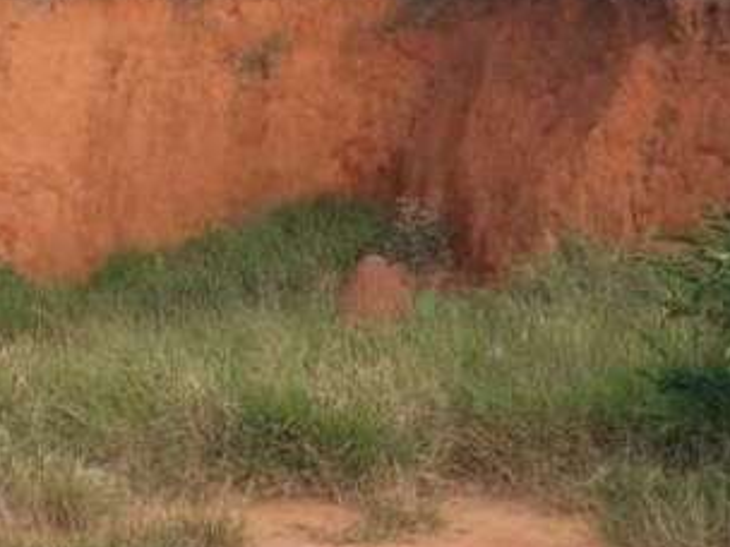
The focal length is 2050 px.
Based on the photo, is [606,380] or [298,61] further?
[298,61]

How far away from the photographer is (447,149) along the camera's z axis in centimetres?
1558

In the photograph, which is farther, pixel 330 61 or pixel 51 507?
pixel 330 61

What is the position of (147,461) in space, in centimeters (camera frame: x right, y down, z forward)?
(-89, 77, 845)

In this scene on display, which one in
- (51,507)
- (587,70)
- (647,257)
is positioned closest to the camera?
(51,507)

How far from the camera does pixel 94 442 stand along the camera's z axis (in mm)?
8626

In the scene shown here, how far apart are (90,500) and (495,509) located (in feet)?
5.42

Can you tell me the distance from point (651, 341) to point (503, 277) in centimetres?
451

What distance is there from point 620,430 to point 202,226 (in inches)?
314

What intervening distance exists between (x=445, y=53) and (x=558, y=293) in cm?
470

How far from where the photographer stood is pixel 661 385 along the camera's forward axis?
331 inches

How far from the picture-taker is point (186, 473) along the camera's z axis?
8.39 m

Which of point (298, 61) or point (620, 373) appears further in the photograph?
point (298, 61)

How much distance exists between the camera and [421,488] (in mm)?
8443

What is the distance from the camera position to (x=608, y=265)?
12290mm

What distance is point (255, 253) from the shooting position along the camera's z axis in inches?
605

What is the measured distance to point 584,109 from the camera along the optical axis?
14.3 m

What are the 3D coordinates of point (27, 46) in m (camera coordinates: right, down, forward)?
(-2.68, -1.80, 16.20)

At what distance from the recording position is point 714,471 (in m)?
8.01

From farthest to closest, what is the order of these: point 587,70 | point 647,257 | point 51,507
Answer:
point 587,70
point 647,257
point 51,507

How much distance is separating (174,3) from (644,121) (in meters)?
4.45

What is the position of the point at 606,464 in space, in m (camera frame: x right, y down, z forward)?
(0.98, 0.77, 8.38)

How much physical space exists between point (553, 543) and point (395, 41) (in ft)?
28.9
